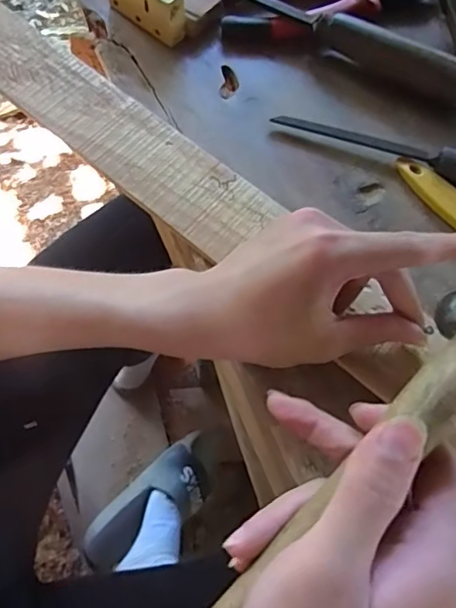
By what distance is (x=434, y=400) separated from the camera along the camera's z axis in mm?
218

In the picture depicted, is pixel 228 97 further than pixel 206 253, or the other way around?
pixel 228 97

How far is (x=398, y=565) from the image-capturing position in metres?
0.206

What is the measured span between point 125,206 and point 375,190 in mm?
284

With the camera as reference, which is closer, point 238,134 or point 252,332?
point 252,332

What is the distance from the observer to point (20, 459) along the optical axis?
53.4 cm

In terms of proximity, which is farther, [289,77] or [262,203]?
[289,77]

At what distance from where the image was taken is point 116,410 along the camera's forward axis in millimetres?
990

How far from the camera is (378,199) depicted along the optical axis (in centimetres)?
37.0

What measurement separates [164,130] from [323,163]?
0.120 m

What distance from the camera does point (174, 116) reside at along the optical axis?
381mm

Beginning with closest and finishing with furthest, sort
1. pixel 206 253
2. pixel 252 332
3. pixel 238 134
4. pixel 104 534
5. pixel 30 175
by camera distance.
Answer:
pixel 252 332, pixel 206 253, pixel 238 134, pixel 104 534, pixel 30 175

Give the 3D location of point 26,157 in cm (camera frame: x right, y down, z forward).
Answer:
(-56.2, -40.8, 136.7)

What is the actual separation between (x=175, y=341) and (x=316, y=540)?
5.08 inches

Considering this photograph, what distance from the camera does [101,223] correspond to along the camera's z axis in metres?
0.554

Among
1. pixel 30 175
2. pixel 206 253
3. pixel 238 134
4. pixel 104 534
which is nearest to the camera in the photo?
pixel 206 253

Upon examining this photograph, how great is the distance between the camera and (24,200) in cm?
125.9

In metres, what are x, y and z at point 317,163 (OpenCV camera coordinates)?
(0.065, -0.104, 0.375)

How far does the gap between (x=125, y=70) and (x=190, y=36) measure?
6.1cm

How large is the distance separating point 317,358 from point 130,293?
11.3cm

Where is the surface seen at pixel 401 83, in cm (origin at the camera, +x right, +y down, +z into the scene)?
(13.5, -17.3, 39.4)

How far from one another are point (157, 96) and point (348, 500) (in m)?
0.313

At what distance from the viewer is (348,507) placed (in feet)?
0.673
